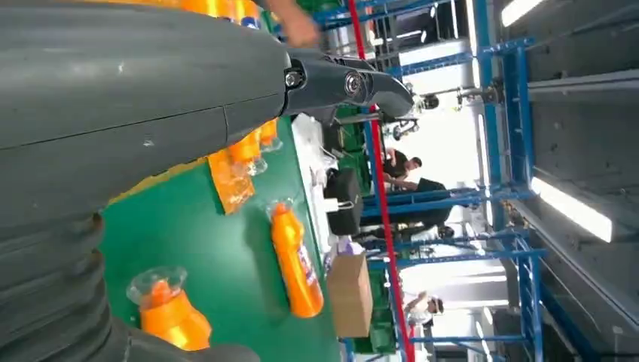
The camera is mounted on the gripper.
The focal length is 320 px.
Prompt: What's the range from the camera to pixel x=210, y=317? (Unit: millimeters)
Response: 502 mm.

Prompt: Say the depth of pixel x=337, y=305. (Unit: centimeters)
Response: 106.0 cm.

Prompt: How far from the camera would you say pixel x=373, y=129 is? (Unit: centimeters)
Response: 230.8 cm.

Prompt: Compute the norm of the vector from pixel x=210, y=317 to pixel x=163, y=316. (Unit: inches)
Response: 5.8 in.

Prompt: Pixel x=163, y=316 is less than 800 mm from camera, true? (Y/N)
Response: Y.

